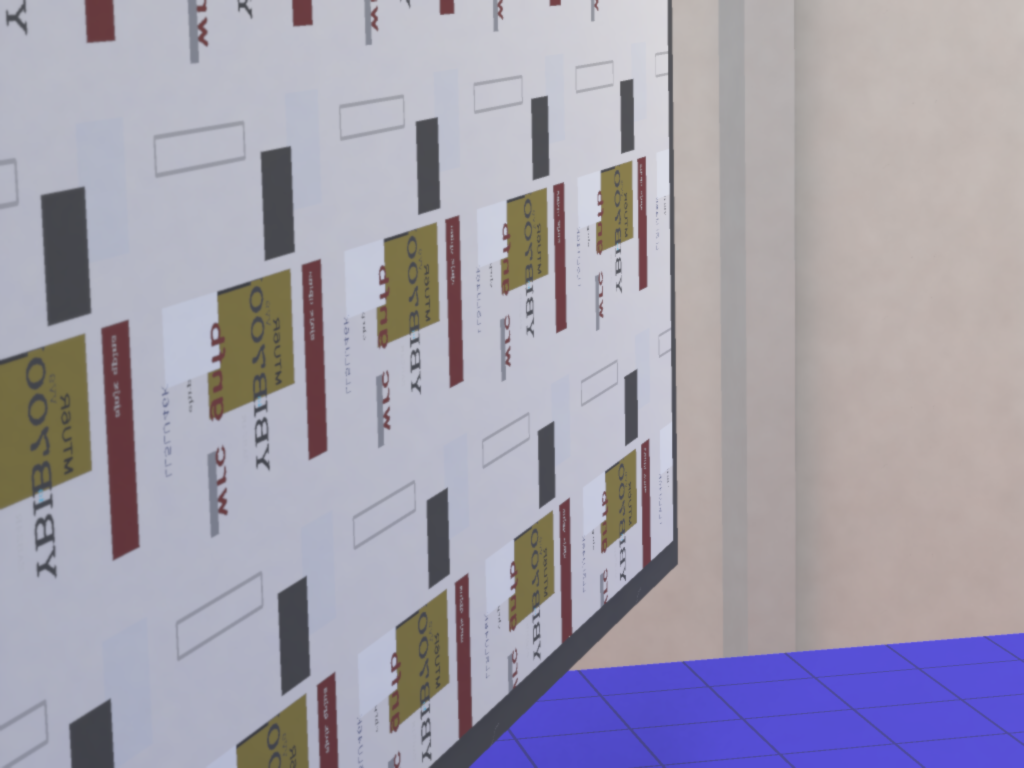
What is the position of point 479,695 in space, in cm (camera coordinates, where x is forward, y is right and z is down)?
(68.4, -0.9, 8.6)

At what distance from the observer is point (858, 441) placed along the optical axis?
3053 mm

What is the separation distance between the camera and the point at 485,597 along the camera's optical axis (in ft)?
2.251

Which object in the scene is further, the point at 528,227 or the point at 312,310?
the point at 528,227

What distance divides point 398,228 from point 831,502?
8.253 feet

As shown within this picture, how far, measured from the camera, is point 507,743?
3.256 ft

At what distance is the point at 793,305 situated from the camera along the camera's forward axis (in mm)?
3020

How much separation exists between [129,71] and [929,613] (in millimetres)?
2665

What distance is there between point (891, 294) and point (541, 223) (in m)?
2.323

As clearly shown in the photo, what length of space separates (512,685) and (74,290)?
293mm

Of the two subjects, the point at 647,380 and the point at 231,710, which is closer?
the point at 231,710

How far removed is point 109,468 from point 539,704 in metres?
0.596

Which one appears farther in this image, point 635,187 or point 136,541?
point 635,187

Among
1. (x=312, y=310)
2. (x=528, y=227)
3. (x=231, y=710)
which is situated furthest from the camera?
(x=528, y=227)

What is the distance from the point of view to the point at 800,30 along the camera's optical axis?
3004 millimetres

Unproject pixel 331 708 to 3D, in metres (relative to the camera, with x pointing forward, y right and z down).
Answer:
(0.578, -0.042, 0.076)

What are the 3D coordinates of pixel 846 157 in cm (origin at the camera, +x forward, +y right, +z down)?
(300.2, 40.6, -27.5)

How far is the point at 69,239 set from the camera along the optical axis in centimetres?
44.8

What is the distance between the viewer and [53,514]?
1.463ft

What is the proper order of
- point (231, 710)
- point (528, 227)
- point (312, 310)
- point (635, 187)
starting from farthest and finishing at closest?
1. point (635, 187)
2. point (528, 227)
3. point (312, 310)
4. point (231, 710)

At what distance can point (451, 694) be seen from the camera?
0.661 metres

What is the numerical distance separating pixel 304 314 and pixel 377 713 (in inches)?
4.36

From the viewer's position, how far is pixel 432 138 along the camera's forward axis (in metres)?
0.633
